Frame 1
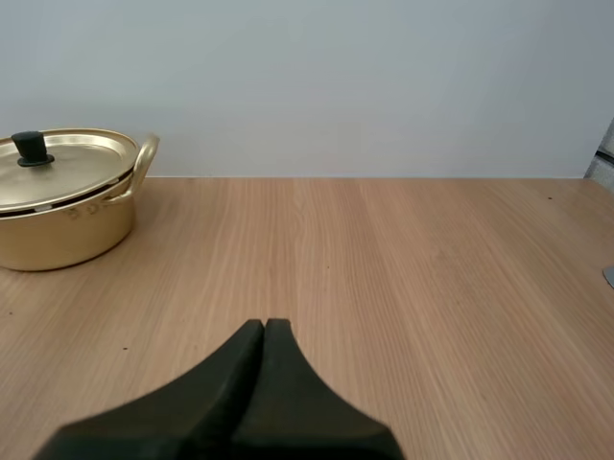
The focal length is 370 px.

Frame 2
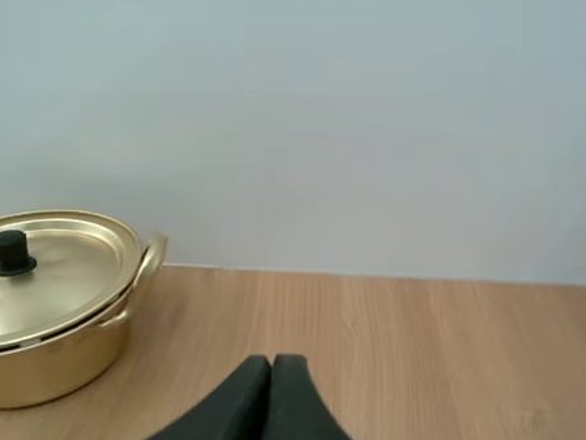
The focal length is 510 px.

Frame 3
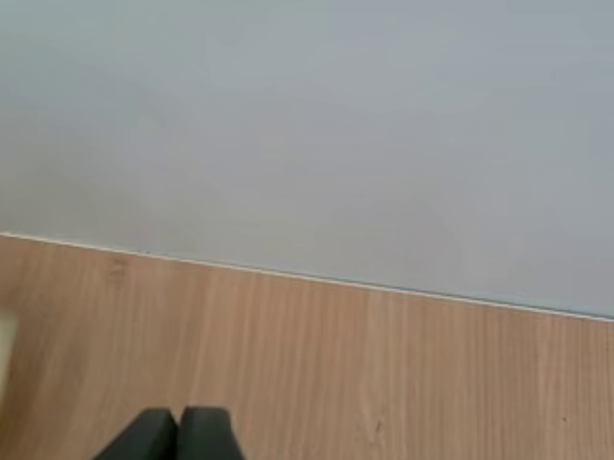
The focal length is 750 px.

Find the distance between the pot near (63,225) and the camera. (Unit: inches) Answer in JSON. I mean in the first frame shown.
{"answer_in": 12}
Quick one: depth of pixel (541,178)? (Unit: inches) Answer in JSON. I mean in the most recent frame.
{"answer_in": 12}
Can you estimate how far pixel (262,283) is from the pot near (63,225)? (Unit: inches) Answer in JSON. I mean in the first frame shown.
{"answer_in": 7}
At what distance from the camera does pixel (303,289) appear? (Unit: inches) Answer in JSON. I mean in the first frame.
{"answer_in": 13}
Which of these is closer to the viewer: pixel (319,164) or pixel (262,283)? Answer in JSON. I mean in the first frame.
{"answer": "pixel (262,283)"}
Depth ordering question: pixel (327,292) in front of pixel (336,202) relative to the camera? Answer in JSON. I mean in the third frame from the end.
{"answer": true}
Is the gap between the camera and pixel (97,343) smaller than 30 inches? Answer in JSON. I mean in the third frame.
{"answer": true}
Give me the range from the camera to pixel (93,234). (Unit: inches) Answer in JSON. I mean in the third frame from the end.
{"answer_in": 13}
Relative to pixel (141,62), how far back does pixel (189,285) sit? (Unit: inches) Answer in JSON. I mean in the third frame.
{"answer_in": 4}
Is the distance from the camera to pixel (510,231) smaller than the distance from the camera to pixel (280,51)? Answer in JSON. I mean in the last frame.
{"answer": false}
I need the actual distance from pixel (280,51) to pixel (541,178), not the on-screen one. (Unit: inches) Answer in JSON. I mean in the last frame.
{"answer_in": 5}
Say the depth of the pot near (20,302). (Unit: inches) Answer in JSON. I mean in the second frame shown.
{"answer_in": 13}
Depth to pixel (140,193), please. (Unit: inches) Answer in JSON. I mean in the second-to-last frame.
{"answer_in": 19}
